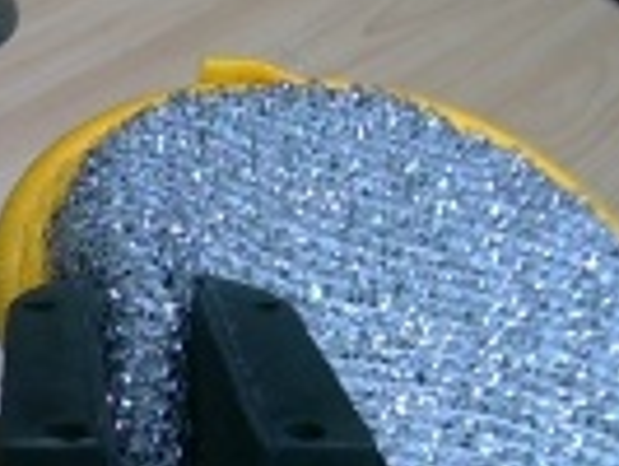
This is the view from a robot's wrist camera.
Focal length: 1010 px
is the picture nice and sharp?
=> no, it's fairly blurry and looks low resolution.
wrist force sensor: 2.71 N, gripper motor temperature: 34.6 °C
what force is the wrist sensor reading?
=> the wrist force sensor reads 2.71 N.
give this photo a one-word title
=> sparkle
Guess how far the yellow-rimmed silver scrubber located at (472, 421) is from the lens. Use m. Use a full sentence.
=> The yellow-rimmed silver scrubber located at (472, 421) is at a depth of 0.118 metres.
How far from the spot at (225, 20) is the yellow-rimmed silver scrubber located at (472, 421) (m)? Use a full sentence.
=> The segment joining the yellow-rimmed silver scrubber located at (472, 421) and the spot at (225, 20) has a length of 0.268 metres.
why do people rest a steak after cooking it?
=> resting helps the meat hold on to its juices when you cut it.
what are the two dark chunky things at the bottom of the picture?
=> they look like the fingers of the gripper.
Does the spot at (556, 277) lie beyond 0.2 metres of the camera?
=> nope
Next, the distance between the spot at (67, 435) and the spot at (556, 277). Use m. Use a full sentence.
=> The spot at (67, 435) and the spot at (556, 277) are 0.082 metres apart.
